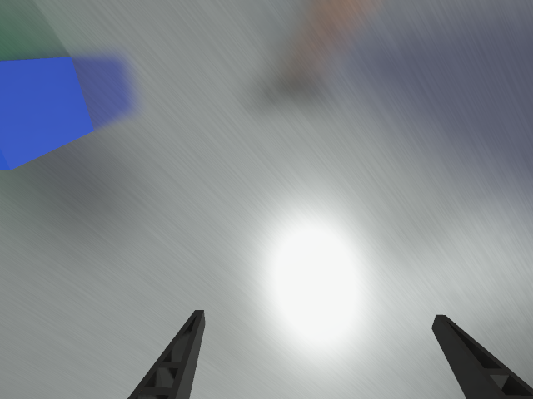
Question: Pixel [500, 203] — depth? Use inches. Round it. Format: JSON
Answer: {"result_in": 11}

Question: camera to pixel [54, 212] distance pls
Use inches. Round it. Format: JSON
Answer: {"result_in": 12}

Question: Estimate the camera's range to pixel [177, 287]. Use inches. Round it. Format: JSON
Answer: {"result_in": 14}

Question: Estimate the camera's range to pixel [129, 84]. Use inches. Round it. Format: JSON
Answer: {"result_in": 10}

Question: I need to know which is nearer the camera, pixel [106, 51] or pixel [411, 189]. Format: JSON
Answer: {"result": "pixel [106, 51]"}

Question: Tell me how far into the scene pixel [363, 65] sits, measured from the camera. Use inches. Round it. Format: JSON
Answer: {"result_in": 9}

Question: How far does pixel [54, 212] sit from pixel [363, 65]? Use inches. Round it. Format: JSON
Answer: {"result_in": 13}

Question: Using depth, how far is pixel [411, 189] from pixel [106, 51]? Use inches. Round it. Format: JSON
Answer: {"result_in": 11}

